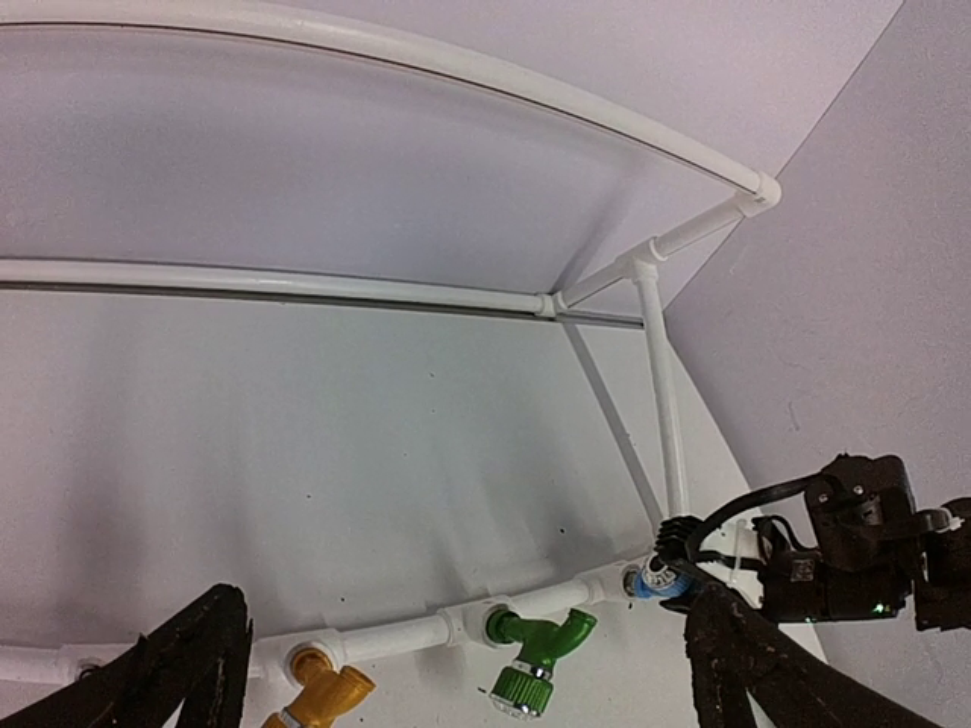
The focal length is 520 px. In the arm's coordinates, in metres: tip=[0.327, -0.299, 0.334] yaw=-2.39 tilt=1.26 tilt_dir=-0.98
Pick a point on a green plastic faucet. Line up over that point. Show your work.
Green plastic faucet: pixel (521, 693)
Spot straight below the gripper: (298, 695)
Gap right in the picture: about 0.140 m
Gap up in the picture: about 0.015 m
Picture right, in the arm's axes = (cos(yaw), sin(yaw)) = (cos(-2.39), sin(-2.39)) = (-0.731, -0.683)
Picture up, in the arm's axes = (-sin(yaw), cos(yaw)) = (0.683, -0.731)
Move = gap right * picture right + gap up * picture up = 0.140 * (-0.731, -0.683) + 0.015 * (0.683, -0.731) = (-0.092, -0.107) m
Target = tip + move = (0.327, -0.299) + (-0.092, -0.107) = (0.235, -0.406) m
Distance to move = sqrt((-0.092)^2 + (-0.107)^2) = 0.141 m
Lined up already (within 0.02 m)? 0.141 >= 0.02, so no
